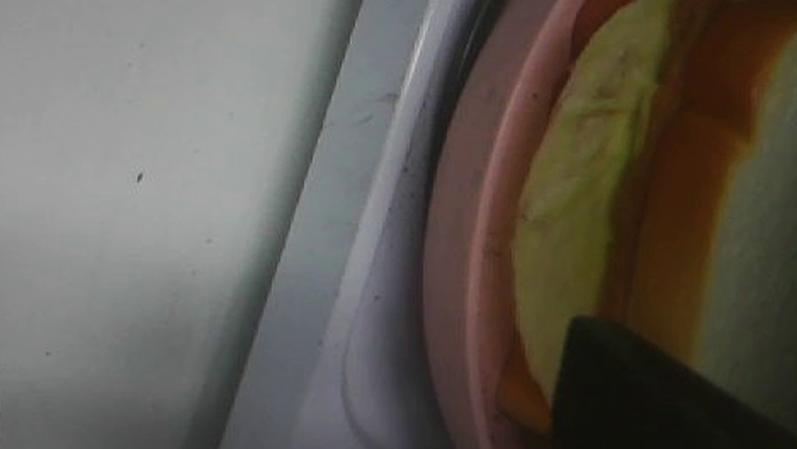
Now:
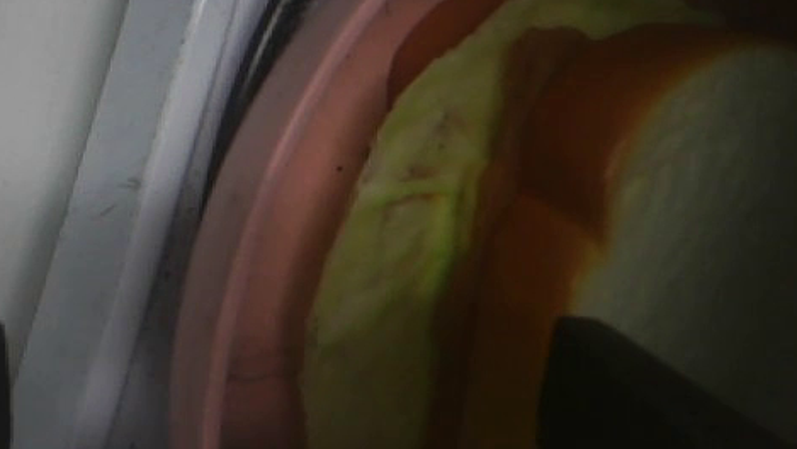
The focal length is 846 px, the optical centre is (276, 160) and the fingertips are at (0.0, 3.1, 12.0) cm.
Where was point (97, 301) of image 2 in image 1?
[360, 182]
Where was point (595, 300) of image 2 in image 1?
[744, 184]
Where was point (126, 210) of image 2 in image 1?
[384, 116]
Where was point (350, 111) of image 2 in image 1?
[543, 52]
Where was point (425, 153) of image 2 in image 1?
[611, 79]
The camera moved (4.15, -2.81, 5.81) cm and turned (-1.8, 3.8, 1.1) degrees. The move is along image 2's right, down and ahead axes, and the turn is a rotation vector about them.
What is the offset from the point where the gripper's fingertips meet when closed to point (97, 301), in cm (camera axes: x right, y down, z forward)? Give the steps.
In image 1: (360, 182)
Lens distortion: small
Without the rotation = (360, 182) rotated by (1.8, -3.8, -1.1) degrees = (304, 154)
Shift in x = 304 - 97 = 207 px
Pixels from centre = 304 - 276 = 28 px
Depth = (focal length · move right - pixels from centre · move ahead) / shift = (846 · 4.15 - 28 · 5.81) / 207 = (3510.9 - 162.68) / 207 = 3348.22 / 207 = 16.2 cm
Right of the camera = (x - centre x) · depth / focal length = (97 - 276) · 16.2 / 846 = -3.4 cm
Down from the camera = (y - centre y) · depth / focal length = (301 - 160) · 16.2 / 846 = 2.7 cm
From the fingertips = (right, down, depth) - fingertips = (-3.4, 2.7, 16.2) - (0.0, 3.1, 12.0) = (-3.4, -0.4, 4.2) cm
Would the fingertips close on that exact spot? no
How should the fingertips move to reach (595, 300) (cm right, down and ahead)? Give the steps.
In image 1: (744, 184)
Lens distortion: small
Without the rotation = (744, 184) rotated by (1.8, -3.8, -1.1) degrees = (673, 149)
Shift in y = 149 - 300 = -151 px
Pixels from centre = 149 - 160 = -11 px
Depth = (focal length · move down - pixels from centre · move ahead) / shift = (846 · (-2.81) - (-11) · 5.81) / (-151) = (-2377.26 - (-63.91)) / (-151) = -2313.35 / (-151) = 15.3 cm
Right of the camera = (x - centre x) · depth / focal length = (595 - 276) · 15.3 / 846 = 5.8 cm
Down from the camera = (y - centre y) · depth / focal length = (300 - 160) · 15.3 / 846 = 2.5 cm
From the fingertips = (right, down, depth) - fingertips = (5.8, 2.5, 15.3) - (0.0, 3.1, 12.0) = (5.8, -0.6, 3.3) cm
Would the fingertips close on that exact spot? no
